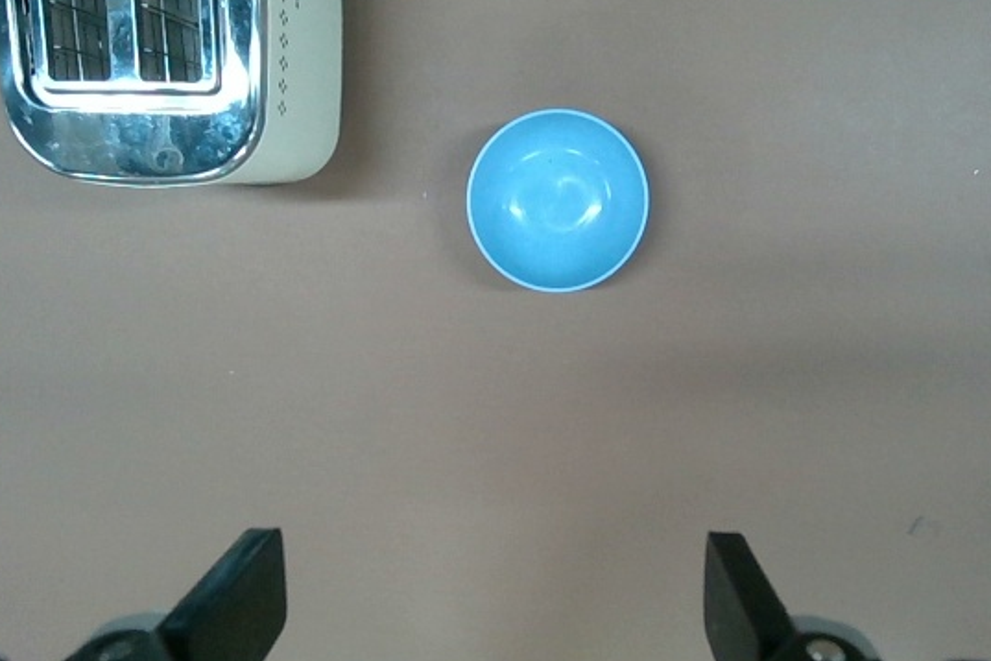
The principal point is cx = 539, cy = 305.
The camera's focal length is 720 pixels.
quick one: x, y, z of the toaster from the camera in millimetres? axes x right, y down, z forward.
(-221, -174, 422)

